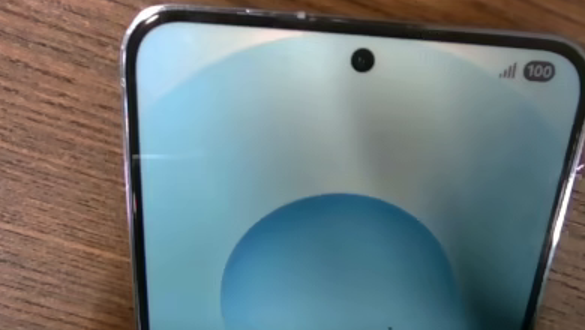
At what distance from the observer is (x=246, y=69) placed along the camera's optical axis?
0.241ft

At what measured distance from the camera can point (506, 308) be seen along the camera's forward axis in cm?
8.2

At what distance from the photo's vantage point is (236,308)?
8.3 centimetres

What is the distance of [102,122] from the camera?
8.5cm

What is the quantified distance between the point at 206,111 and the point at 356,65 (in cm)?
2.3

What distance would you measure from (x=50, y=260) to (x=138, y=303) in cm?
2.0

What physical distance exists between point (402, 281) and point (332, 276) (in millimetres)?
12

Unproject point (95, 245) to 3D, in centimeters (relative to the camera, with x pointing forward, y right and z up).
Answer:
(9.1, -3.6, -1.5)

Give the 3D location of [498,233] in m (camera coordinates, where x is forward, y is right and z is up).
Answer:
(0.079, 0.035, -0.011)

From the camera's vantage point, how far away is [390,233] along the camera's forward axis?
3.10 inches

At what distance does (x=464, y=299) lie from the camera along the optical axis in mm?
82

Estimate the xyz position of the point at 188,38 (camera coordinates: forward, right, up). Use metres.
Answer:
(0.074, -0.015, 0.018)

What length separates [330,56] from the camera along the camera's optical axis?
0.073 m

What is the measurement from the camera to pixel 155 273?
83mm

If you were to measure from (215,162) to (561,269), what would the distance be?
0.068 meters

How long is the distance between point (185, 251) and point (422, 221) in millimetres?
39

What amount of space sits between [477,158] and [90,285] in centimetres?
7.4

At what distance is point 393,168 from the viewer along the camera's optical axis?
0.076 metres
